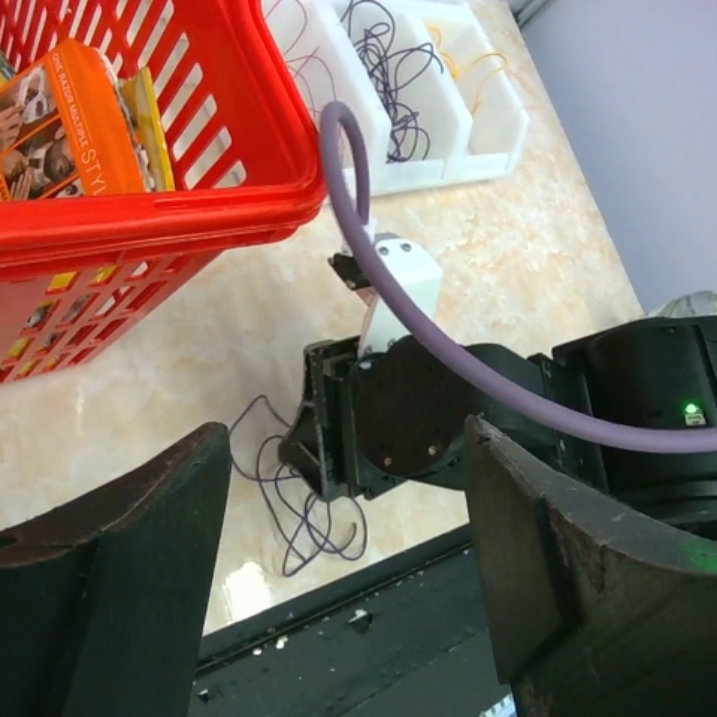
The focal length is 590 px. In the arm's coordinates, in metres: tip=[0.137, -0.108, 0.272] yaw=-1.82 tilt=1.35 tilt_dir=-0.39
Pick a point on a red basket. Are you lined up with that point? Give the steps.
Red basket: at (6, 295)
Spot straight below the gripper: (117, 545)
Gap right in the image ≈ -0.085 m
Gap up in the image ≈ 0.059 m
Image right, in the arm's axes = (cos(yaw), sin(yaw)) = (cos(-1.82), sin(-1.82)) = (-0.247, -0.969)
Image up, in the arm's axes = (-sin(yaw), cos(yaw)) = (0.969, -0.247)
Move = gap right · image right + gap up · image up = -0.085 · (-0.247, -0.969) + 0.059 · (0.969, -0.247) = (0.078, 0.068) m
Goal = tip + move = (0.137, -0.108) + (0.078, 0.068) = (0.215, -0.040) m
Length of the move = √(0.078² + 0.068²) = 0.103 m
Lined up (within 0.02 m)? 0.103 ≥ 0.02, so no
